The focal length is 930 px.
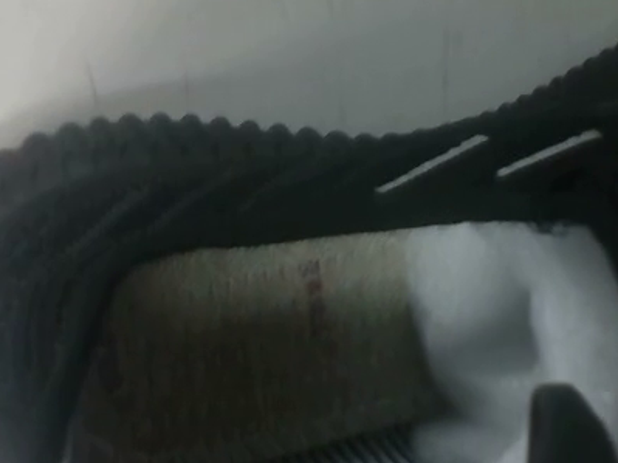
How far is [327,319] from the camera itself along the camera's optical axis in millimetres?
191

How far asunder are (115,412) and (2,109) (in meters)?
0.07

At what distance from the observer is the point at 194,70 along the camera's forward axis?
0.20 metres

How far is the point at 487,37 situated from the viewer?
216mm

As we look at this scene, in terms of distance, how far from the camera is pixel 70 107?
7.82 inches

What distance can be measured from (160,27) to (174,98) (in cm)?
1.5

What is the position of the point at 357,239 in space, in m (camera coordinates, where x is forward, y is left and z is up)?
(0.190, -0.010, -0.002)

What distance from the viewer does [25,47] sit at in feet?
0.64

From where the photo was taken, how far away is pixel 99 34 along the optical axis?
0.20 m

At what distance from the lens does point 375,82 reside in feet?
0.70

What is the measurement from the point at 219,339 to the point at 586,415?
0.311 ft

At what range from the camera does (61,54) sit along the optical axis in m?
0.20

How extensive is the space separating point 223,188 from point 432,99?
0.08 metres

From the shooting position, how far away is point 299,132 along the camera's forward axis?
20.1 centimetres

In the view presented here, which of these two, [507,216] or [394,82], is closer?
[507,216]

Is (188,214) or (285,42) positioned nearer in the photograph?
(188,214)

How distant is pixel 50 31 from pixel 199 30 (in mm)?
30

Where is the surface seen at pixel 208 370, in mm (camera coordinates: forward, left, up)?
(186, 20, -28)

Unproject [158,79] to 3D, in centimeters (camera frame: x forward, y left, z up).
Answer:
(20.2, 3.2, 3.2)

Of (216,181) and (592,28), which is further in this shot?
(592,28)

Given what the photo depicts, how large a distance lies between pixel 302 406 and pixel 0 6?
100mm
